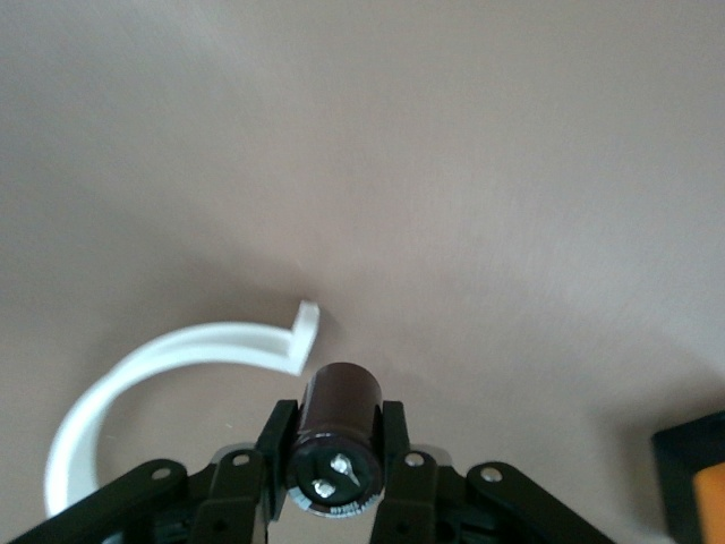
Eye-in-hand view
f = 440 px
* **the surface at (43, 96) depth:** 180 mm
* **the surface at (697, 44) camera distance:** 194 mm
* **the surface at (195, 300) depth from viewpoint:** 203 mm
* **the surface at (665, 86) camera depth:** 197 mm
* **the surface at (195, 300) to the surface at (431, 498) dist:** 146 mm
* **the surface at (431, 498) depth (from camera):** 98 mm
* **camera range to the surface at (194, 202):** 193 mm
